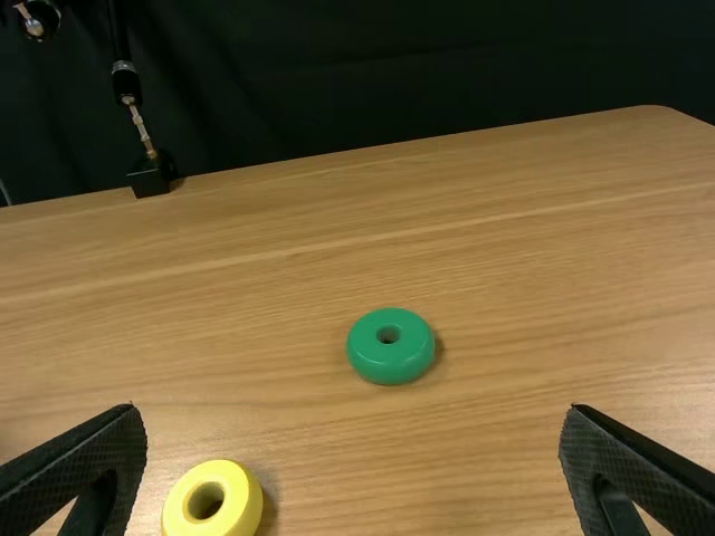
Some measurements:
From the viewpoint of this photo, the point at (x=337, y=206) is 47.8 centimetres away.
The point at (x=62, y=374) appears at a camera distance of 32.5 centimetres.
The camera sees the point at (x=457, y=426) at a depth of 24.8 centimetres.
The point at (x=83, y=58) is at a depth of 62.0 centimetres.
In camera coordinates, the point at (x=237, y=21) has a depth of 60.9 centimetres.
